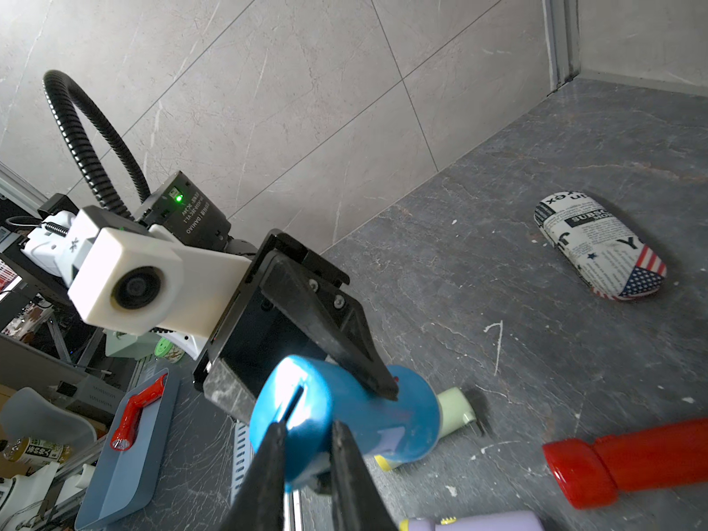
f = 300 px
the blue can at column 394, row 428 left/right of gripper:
right
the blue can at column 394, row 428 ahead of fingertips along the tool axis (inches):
0.8
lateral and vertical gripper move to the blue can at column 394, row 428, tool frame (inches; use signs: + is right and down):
(1.3, 0.9)
